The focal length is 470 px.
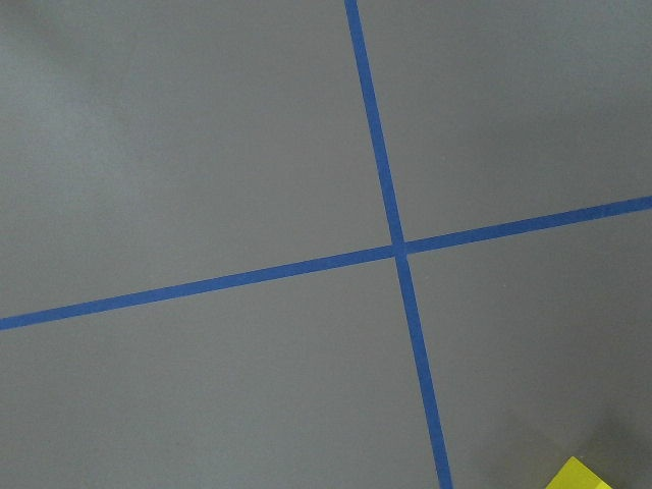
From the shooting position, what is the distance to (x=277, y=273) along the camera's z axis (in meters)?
0.395

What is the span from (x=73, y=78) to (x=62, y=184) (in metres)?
0.097

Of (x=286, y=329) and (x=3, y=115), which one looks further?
(x=3, y=115)

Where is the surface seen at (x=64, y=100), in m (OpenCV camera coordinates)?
(-0.235, -0.132, 0.424)

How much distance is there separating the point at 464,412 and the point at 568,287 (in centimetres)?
12.8

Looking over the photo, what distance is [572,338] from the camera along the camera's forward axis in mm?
369

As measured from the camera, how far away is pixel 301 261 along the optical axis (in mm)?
393

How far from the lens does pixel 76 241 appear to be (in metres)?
0.414

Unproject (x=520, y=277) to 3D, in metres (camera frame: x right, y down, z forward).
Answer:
(0.154, 0.025, 0.376)

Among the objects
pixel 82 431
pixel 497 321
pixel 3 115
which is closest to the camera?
pixel 497 321

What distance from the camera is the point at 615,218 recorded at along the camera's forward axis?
0.371 meters

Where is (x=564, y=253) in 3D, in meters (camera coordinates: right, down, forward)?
(0.189, 0.005, 0.374)

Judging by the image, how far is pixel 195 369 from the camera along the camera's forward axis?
1.302ft

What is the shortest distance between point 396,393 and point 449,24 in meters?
0.307

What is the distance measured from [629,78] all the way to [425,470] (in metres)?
0.352

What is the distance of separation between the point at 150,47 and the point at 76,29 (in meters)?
0.074

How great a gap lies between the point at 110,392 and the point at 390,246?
26.8 cm

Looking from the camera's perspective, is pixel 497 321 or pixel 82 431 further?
pixel 82 431

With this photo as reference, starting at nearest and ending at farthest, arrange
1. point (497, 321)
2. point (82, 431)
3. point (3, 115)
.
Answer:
point (497, 321), point (82, 431), point (3, 115)

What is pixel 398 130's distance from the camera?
392 millimetres

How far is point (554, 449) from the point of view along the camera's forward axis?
36.5 cm

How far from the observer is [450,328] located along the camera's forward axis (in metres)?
0.378

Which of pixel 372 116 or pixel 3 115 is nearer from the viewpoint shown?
pixel 372 116
